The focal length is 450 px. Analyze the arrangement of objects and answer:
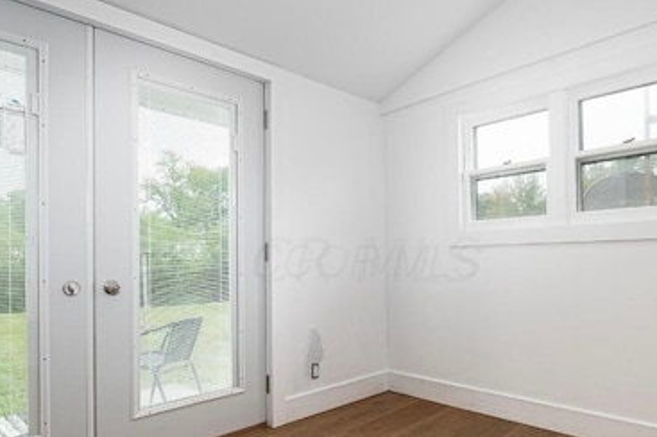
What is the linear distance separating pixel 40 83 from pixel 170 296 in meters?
1.19

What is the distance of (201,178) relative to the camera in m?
2.74

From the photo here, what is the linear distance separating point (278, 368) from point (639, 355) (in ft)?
6.98

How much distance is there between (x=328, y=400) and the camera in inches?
122

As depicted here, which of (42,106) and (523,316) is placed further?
(523,316)

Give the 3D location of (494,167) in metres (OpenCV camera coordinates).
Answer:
(1.16, -0.34, 3.02)

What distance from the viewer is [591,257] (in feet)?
8.00

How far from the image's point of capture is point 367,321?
11.4 ft

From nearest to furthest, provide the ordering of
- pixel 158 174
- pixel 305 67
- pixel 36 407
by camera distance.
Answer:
pixel 36 407
pixel 158 174
pixel 305 67

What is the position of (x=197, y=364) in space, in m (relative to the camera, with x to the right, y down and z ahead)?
(-0.75, 0.87, 2.62)

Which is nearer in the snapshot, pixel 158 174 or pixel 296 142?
pixel 158 174

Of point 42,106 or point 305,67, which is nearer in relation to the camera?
point 42,106

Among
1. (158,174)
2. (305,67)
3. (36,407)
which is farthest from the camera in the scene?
(305,67)

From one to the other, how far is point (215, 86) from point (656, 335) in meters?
2.86

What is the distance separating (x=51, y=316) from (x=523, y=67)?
299 cm

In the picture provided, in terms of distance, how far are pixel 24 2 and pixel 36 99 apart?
1.40 ft

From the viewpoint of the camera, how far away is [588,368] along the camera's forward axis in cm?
239

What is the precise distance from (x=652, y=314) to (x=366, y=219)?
79.5 inches

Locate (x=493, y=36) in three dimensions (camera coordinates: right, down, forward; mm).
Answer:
(1119, -1193, 3014)

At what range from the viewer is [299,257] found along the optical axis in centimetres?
312

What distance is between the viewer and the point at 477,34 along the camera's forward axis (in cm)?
311

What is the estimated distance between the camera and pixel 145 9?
251 cm

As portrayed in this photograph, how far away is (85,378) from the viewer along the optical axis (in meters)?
2.22
